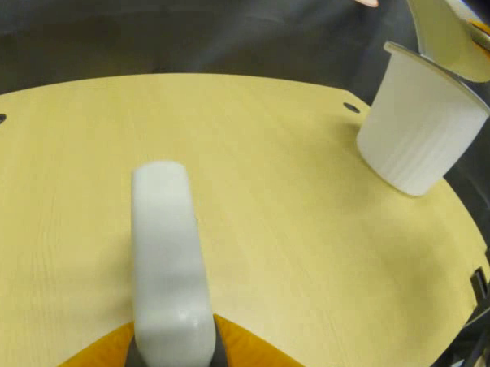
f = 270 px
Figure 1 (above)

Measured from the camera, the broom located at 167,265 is 11.8 centimetres away.
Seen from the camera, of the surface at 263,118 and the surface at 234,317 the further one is the surface at 263,118.
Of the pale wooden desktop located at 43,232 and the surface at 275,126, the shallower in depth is the pale wooden desktop located at 43,232.
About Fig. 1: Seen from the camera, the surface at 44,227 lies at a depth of 22.5 centimetres.
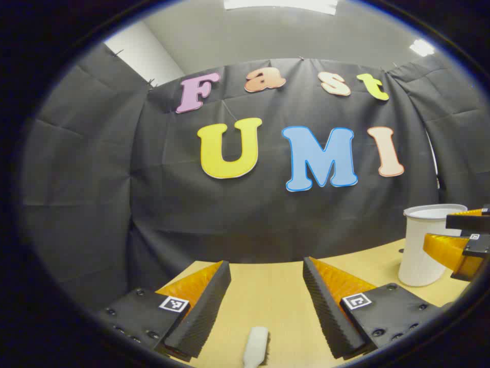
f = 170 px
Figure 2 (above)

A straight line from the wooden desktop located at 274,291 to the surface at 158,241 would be 85.0 centimetres long.
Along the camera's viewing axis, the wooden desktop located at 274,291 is 47.3 centimetres out.
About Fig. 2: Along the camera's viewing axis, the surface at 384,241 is 70.6 centimetres out.
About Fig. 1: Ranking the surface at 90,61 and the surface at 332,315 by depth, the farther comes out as the surface at 90,61.
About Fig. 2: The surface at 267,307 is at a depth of 36.9 centimetres.
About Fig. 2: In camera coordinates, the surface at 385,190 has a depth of 73.5 centimetres.
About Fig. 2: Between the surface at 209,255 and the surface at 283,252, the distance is 43.9 centimetres.
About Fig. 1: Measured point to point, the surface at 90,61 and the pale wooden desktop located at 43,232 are 54.1 centimetres apart.
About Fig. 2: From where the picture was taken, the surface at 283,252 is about 82.2 centimetres away.
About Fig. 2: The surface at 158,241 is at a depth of 96.0 centimetres.
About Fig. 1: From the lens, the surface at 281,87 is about 75.2 centimetres away.
